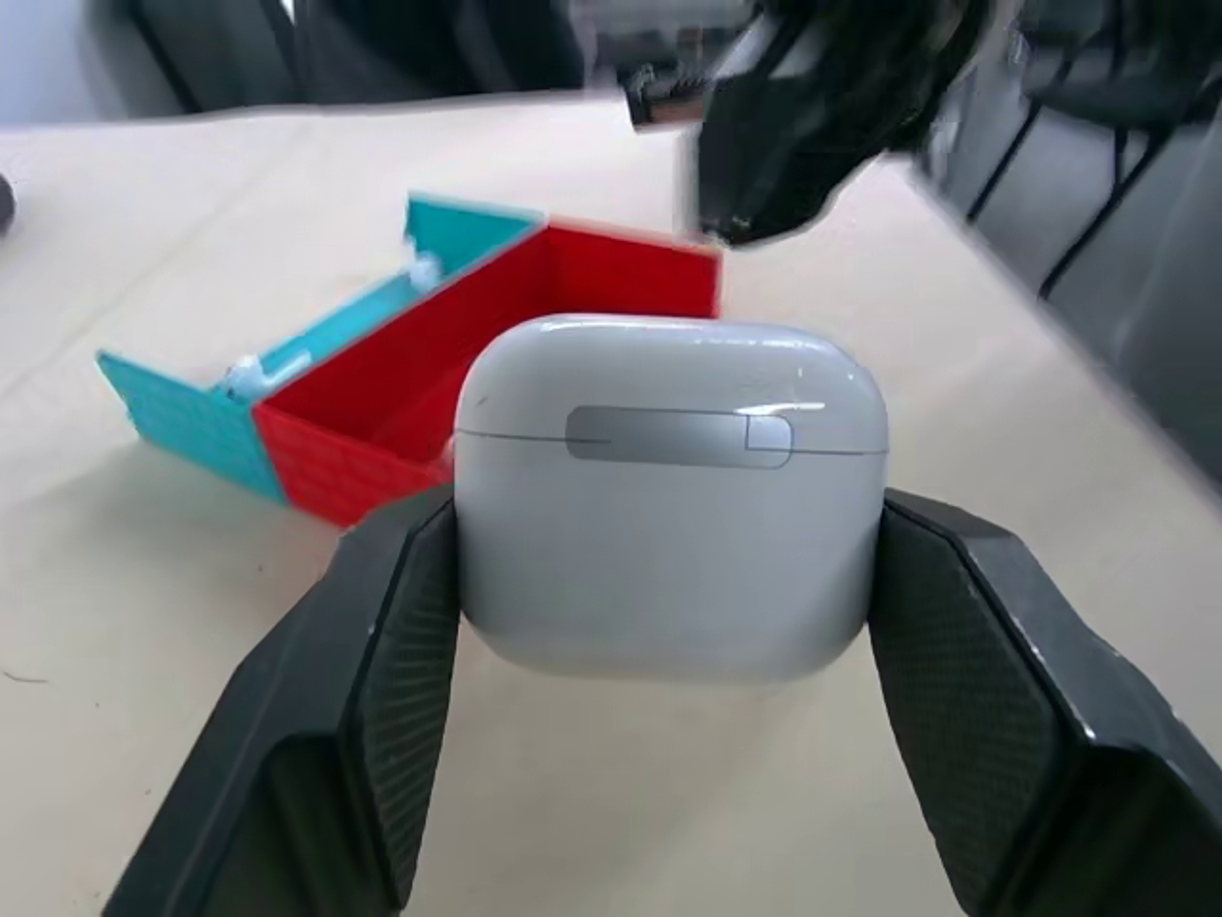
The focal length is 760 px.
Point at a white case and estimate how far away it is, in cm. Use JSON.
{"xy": [669, 478], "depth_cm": 8.7}
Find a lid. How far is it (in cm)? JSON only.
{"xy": [562, 377], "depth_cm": 8.6}
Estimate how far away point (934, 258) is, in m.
0.384
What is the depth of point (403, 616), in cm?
7.2
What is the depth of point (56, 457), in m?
0.273
